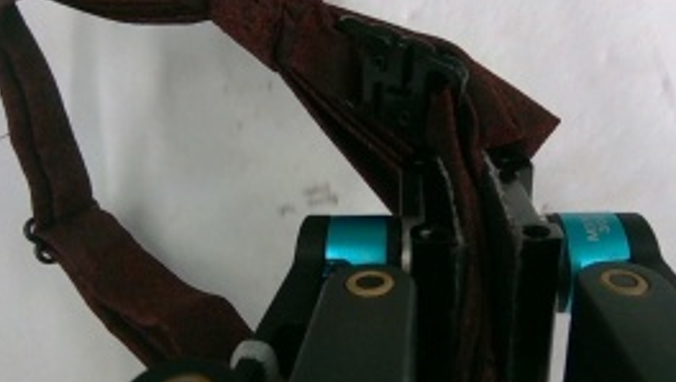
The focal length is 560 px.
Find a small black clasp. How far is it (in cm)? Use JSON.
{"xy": [410, 70], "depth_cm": 8.5}
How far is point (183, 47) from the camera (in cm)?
16.0
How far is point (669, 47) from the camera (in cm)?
15.9
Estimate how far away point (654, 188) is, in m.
0.15
